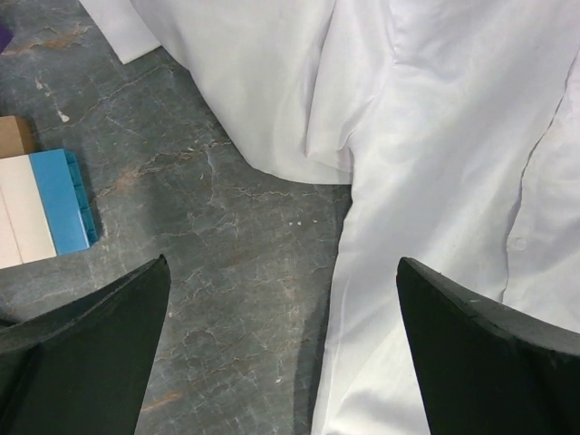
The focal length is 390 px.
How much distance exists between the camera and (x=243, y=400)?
0.32 m

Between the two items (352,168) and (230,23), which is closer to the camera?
(230,23)

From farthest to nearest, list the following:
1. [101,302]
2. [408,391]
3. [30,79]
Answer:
1. [408,391]
2. [30,79]
3. [101,302]

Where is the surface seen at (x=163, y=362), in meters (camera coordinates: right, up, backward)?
(-0.096, -0.111, -0.296)

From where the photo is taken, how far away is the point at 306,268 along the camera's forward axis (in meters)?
0.33

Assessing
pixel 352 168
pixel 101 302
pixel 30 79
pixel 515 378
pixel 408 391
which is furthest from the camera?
pixel 408 391

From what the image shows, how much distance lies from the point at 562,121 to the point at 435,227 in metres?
0.18

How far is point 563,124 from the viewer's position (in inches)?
15.47

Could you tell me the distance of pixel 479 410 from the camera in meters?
0.09

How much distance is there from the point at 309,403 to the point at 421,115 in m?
0.27

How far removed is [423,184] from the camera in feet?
1.15

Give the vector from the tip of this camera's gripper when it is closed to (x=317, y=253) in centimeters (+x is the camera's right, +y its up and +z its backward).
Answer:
(2.6, -1.1, -17.7)

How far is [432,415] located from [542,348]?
0.193ft

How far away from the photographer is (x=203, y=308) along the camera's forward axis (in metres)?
0.30

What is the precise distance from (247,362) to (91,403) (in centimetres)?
24.0

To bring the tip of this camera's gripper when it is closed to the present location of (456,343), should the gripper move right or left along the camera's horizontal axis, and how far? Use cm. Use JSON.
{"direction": "right", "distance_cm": 4.4}

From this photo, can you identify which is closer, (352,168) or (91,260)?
(91,260)

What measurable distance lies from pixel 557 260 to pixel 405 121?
0.23m

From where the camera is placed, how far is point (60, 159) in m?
0.24

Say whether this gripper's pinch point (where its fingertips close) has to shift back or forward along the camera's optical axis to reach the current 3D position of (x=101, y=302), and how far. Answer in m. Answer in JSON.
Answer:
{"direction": "back", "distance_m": 0.051}

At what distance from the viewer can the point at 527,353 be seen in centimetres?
6.9

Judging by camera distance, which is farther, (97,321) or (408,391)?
(408,391)

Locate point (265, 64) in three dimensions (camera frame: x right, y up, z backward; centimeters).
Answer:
(-1.8, 11.1, -28.5)

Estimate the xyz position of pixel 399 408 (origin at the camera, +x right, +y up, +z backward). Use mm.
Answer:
(102, -178, -364)

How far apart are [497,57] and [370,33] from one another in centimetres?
13.6

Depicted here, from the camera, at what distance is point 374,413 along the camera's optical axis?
35.6cm

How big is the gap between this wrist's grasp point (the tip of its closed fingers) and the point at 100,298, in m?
0.07
